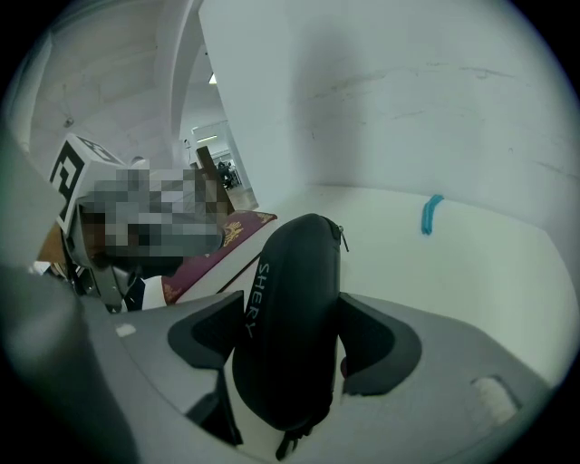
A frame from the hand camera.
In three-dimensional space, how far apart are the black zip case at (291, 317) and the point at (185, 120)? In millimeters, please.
approximately 4991mm
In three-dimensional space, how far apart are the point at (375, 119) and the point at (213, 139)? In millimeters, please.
approximately 5085mm
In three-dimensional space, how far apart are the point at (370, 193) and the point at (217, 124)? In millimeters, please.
approximately 5013mm
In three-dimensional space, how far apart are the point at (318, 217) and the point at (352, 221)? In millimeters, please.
approximately 160mm
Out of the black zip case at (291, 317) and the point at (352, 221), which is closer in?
the black zip case at (291, 317)
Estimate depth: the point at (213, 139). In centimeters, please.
approximately 359.6cm
